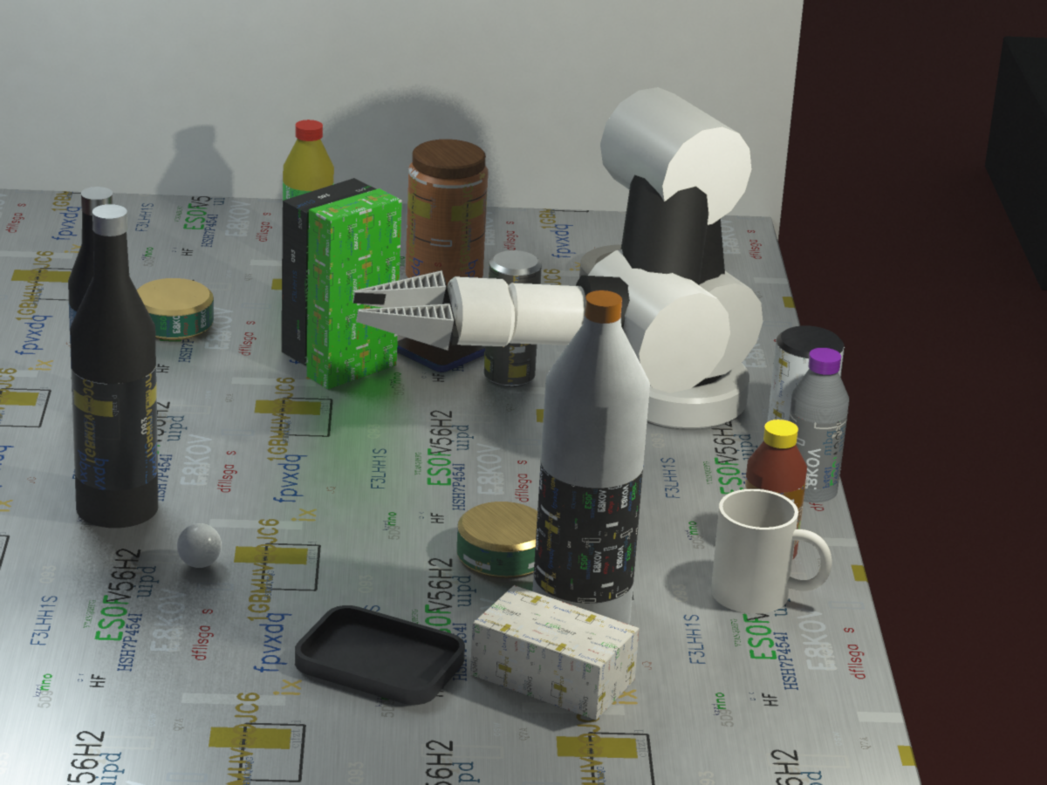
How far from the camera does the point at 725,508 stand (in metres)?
2.337

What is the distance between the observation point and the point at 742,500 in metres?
2.349

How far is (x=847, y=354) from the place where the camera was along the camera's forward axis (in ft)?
14.634

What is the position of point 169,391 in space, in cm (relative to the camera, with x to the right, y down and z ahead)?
(-35.7, -0.1, 264.0)

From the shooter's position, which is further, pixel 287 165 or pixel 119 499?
pixel 287 165

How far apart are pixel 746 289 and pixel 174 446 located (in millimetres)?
582

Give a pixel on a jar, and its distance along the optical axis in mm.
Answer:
(447, 209), 2821 mm

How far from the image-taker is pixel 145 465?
2387mm

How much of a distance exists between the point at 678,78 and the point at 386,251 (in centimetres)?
53.8

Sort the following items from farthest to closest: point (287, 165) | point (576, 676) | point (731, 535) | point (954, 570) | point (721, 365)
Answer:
point (954, 570), point (287, 165), point (721, 365), point (731, 535), point (576, 676)

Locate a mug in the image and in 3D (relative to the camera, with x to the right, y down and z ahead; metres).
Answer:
(760, 552), at (0.208, 0.141, 2.299)

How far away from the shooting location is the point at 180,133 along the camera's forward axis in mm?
3031

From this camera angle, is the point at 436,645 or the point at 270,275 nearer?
the point at 436,645

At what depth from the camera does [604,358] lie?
7.104 ft

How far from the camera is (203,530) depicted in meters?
2.332

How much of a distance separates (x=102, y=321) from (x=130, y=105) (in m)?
0.754

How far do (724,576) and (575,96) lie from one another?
869mm

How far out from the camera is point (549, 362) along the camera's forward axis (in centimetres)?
273.9

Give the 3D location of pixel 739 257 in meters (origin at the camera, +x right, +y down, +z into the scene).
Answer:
(0.247, -0.154, 2.993)
